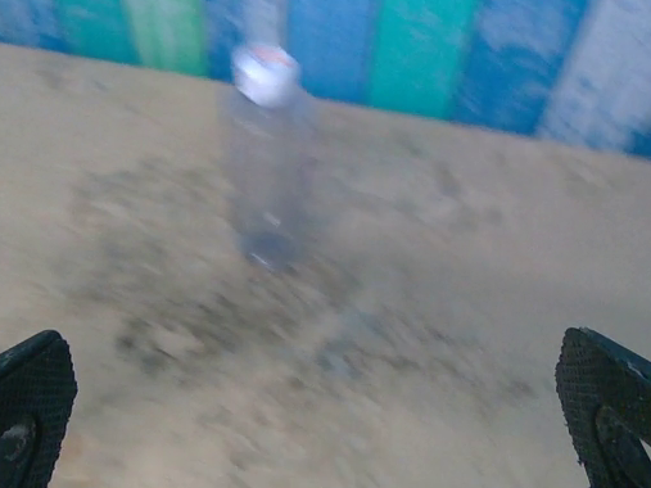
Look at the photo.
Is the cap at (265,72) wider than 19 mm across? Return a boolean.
true
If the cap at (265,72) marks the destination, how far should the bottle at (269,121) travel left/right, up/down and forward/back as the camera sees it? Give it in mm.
1 mm left; 26 mm up; 13 mm back
